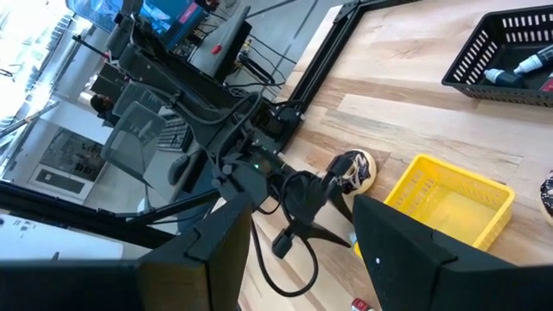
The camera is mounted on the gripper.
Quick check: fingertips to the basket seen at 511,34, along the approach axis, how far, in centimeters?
Approx. 31.3 centimeters.
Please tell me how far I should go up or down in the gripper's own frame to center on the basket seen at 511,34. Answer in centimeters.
Up: 7.8 centimeters.
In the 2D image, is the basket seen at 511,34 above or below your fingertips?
Above.
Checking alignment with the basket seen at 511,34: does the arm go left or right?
Right!
